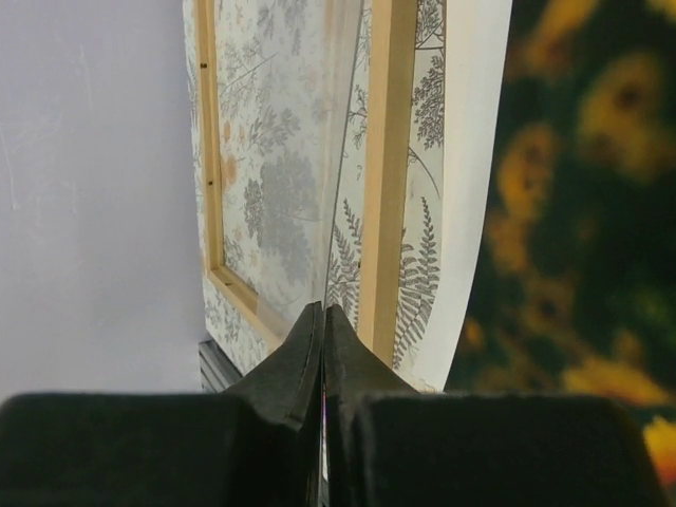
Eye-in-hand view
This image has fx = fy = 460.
(1) Estimate the distance from the camera to pixel (182, 53). Roughly is fine.
Solution: 612 mm
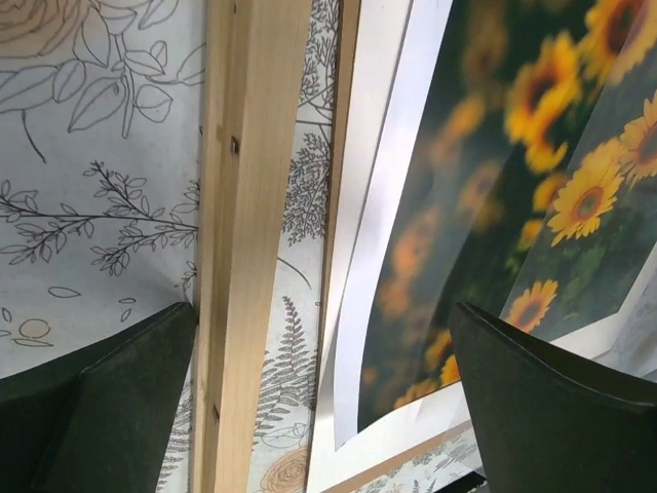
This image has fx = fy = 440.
(2) Estimate the distance from the camera to pixel (67, 176). Roughly is fine.
Solution: 113 mm
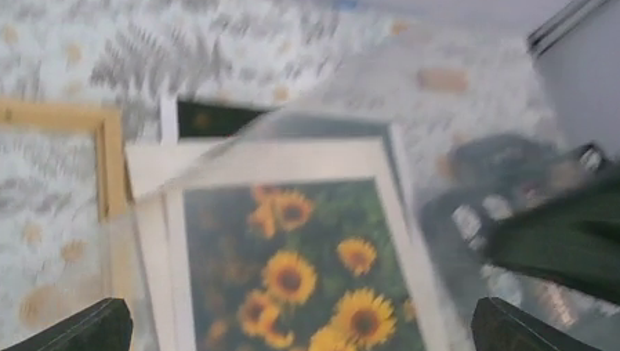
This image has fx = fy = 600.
(3) Estimate the distance from the camera to pixel (290, 297). Roughly is fine.
Solution: 582 mm
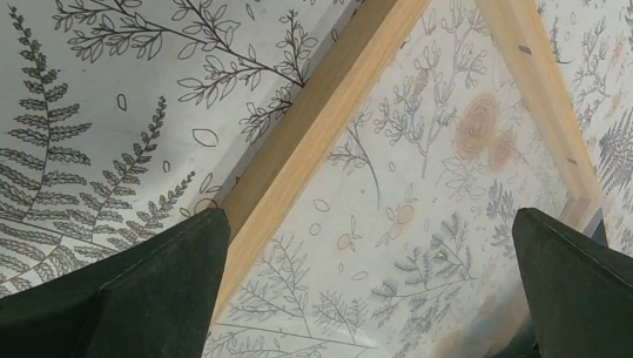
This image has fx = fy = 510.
(4) Estimate the distance from the camera to pixel (507, 343). Roughly is fine.
Solution: 447 mm
